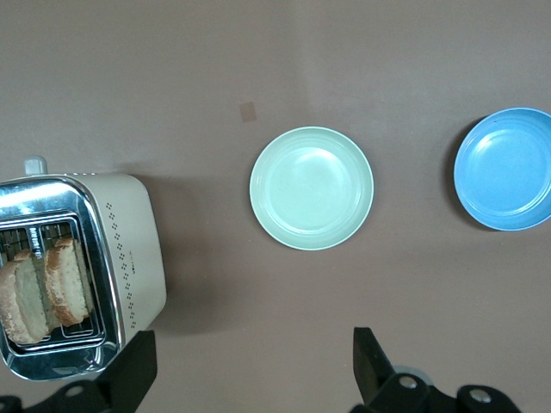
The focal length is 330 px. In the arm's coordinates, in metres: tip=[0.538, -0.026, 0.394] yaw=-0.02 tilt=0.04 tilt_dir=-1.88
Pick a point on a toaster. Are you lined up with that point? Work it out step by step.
Toaster: at (102, 210)
Spot straight below the gripper: (275, 216)
Error right in the picture ≈ -0.205 m
Error up in the picture ≈ 0.036 m
Picture right, in the arm's axes = (cos(yaw), sin(yaw)) = (cos(-0.02), sin(-0.02)) = (1.000, -0.020)
Picture up, in the arm's axes = (-sin(yaw), cos(yaw)) = (0.020, 1.000)
Move = error right · picture right + error up · picture up = -0.205 · (1.000, -0.020) + 0.036 · (0.020, 1.000) = (-0.204, 0.040) m
Goal = tip + move = (0.538, -0.026) + (-0.204, 0.040) = (0.334, 0.014) m
Distance to move = √((-0.204)² + 0.040²) = 0.208 m
Lined up (within 0.02 m)? 0.208 ≥ 0.02, so no
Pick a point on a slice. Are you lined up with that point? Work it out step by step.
Slice: at (67, 287)
Spot straight below the gripper: (275, 216)
Error right in the picture ≈ -0.228 m
Error up in the picture ≈ -0.046 m
Picture right, in the arm's axes = (cos(yaw), sin(yaw)) = (cos(-0.02), sin(-0.02)) = (1.000, -0.020)
Picture up, in the arm's axes = (-sin(yaw), cos(yaw)) = (0.020, 1.000)
Move = error right · picture right + error up · picture up = -0.228 · (1.000, -0.020) + (-0.046) · (0.020, 1.000) = (-0.229, -0.041) m
Goal = tip + move = (0.538, -0.026) + (-0.229, -0.041) = (0.309, -0.067) m
Distance to move = √((-0.229)² + (-0.041)²) = 0.233 m
Lined up (within 0.02 m)? 0.233 ≥ 0.02, so no
